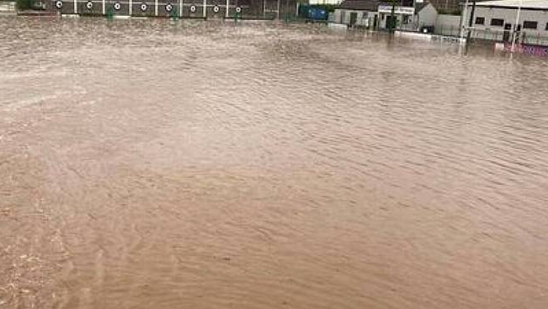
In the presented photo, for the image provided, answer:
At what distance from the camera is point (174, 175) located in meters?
12.1

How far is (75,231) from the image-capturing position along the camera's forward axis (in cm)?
909

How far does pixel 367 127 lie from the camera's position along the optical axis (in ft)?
58.7

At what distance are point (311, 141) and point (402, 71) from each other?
61.7 ft

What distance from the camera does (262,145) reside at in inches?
589

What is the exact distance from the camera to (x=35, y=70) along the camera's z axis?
24966mm

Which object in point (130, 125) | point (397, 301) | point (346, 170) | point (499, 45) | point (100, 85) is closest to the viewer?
point (397, 301)

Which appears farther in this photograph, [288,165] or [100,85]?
[100,85]

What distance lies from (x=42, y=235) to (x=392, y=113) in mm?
14078

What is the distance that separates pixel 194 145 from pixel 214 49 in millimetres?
28518

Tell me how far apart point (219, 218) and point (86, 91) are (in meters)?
12.4

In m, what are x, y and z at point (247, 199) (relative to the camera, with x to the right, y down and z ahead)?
(-0.50, 0.84, 11.12)

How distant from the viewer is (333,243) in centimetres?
950

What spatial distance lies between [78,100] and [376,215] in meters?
11.8

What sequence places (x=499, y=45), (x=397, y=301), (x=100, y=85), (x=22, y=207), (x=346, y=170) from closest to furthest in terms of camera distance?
1. (x=397, y=301)
2. (x=22, y=207)
3. (x=346, y=170)
4. (x=100, y=85)
5. (x=499, y=45)

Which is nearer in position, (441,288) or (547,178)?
(441,288)

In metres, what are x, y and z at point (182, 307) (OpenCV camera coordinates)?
(-1.11, 1.86, 7.25)

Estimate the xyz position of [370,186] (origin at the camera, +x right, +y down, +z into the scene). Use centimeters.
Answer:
(194, 65, 1238)

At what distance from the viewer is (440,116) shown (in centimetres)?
2032

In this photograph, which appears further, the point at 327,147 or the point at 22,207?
the point at 327,147

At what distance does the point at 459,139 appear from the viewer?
17003 millimetres

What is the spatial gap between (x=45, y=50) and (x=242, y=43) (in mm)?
19207

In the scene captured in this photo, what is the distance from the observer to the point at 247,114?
1856 cm
